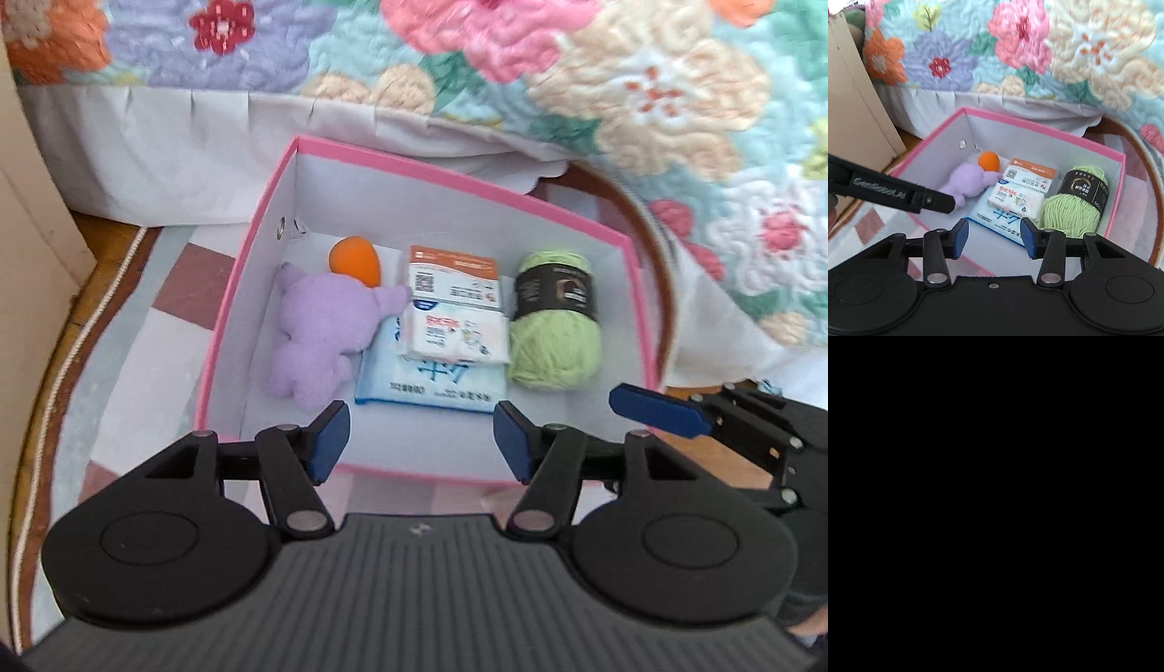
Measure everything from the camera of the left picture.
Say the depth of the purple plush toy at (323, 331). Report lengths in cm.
I'd say 26.1 centimetres.

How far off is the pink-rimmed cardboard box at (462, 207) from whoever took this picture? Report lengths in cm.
Somewhere near 28.7 centimetres.

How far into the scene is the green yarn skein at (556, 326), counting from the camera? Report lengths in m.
The depth is 0.281 metres.

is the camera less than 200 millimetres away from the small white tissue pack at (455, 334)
No.

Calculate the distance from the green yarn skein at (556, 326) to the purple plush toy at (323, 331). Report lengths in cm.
Best guess: 17.1 centimetres.

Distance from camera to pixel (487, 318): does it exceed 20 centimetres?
Yes.

